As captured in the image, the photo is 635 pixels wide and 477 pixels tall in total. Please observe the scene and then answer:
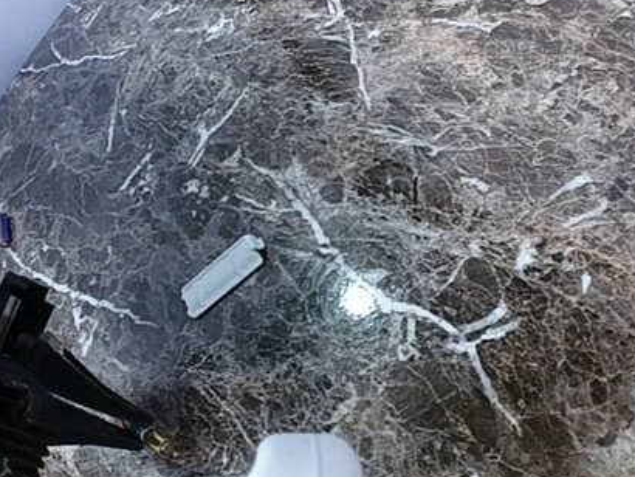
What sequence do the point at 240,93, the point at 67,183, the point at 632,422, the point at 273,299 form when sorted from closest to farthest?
the point at 632,422, the point at 273,299, the point at 240,93, the point at 67,183

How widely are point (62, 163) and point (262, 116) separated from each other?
0.772ft

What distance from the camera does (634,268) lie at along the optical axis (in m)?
0.204

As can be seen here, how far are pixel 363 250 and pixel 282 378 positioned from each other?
7.8 centimetres

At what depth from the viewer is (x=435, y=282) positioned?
0.247 m

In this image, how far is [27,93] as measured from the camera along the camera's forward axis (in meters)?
0.590

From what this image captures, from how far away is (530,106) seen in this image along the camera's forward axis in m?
0.258

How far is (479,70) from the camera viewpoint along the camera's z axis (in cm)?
28.2

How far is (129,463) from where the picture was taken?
28.6 centimetres

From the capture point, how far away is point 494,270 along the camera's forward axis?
236mm

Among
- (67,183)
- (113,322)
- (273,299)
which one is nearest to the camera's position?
(273,299)

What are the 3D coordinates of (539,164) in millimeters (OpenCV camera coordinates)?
(109, -35, 244)

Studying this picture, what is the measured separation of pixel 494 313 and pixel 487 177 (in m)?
0.069

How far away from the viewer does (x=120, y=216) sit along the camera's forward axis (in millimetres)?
383

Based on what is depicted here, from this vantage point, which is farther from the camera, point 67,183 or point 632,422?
point 67,183

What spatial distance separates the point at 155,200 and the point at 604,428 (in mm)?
314

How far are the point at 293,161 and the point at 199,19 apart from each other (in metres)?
0.217

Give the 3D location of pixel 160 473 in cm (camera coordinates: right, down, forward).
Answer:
(-8.7, 13.5, 27.4)

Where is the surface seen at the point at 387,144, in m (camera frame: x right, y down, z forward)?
(0.040, -0.052, 0.292)

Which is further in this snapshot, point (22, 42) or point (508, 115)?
point (22, 42)

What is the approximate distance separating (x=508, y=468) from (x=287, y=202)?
189 millimetres

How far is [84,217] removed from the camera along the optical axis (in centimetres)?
40.5

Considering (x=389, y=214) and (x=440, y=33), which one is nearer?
(x=389, y=214)
